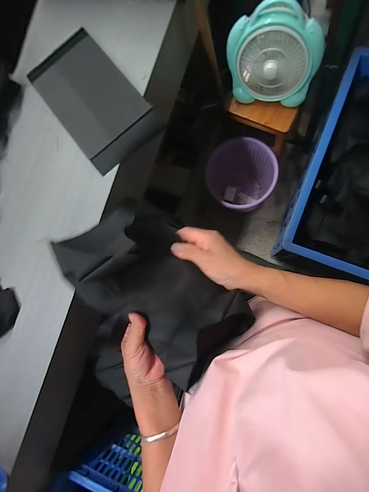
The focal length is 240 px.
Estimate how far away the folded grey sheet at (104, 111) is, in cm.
45.9
